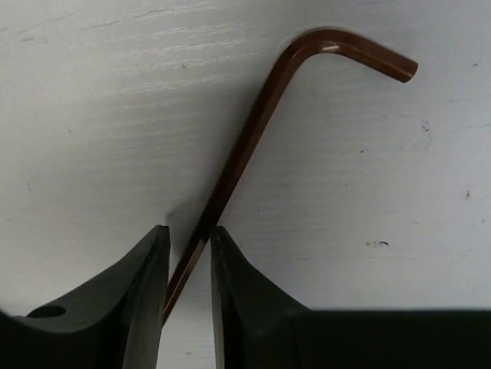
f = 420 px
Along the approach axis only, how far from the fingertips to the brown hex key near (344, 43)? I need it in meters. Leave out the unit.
0.019
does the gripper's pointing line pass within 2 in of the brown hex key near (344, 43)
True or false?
False
